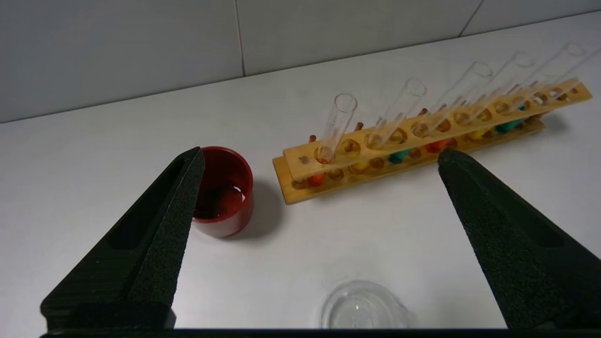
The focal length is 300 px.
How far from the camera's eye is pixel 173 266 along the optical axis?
92 millimetres

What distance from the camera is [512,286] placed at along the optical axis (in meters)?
0.080

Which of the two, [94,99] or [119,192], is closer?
[119,192]

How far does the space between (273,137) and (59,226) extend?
28.9 centimetres

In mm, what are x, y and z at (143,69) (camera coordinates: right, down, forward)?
(-210, -134, 412)

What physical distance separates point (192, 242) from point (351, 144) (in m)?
0.222

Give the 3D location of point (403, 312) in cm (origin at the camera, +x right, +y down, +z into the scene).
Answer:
(12.1, 16.7, 34.4)

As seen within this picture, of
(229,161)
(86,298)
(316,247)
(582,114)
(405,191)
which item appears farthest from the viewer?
(582,114)

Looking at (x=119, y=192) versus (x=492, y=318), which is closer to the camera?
(x=492, y=318)

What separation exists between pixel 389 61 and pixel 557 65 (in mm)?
316

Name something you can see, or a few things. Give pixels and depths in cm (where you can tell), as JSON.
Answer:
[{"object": "dish", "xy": [362, 311], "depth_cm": 34.0}, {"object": "yellow tube", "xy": [479, 134]}]

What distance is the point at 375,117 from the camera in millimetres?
463

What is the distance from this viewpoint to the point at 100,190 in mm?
387

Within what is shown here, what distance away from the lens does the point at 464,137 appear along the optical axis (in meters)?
0.435

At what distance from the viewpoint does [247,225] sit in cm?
37.8

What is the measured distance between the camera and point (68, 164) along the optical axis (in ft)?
1.311

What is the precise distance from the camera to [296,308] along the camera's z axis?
0.340 meters

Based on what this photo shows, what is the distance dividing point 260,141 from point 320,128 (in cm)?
9.0
